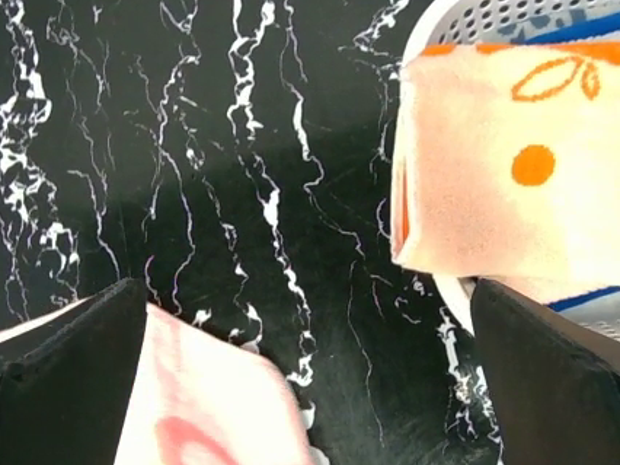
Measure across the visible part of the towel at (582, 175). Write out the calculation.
True size ≈ 13.3 cm
Endpoints: (582, 43), (582, 284)
Apparent size = 284 - 43 = 241 px
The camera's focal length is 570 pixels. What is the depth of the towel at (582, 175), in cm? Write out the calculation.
Distance = focal length × true size / apparent size = 570 × 13.3 / 241 = 31.5 cm
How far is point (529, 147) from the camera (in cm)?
31.3
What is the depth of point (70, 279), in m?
0.470
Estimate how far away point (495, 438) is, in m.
0.384
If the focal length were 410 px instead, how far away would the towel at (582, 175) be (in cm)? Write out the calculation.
Distance = focal length × true size / apparent size = 410 × 13.3 / 241 = 22.6 cm
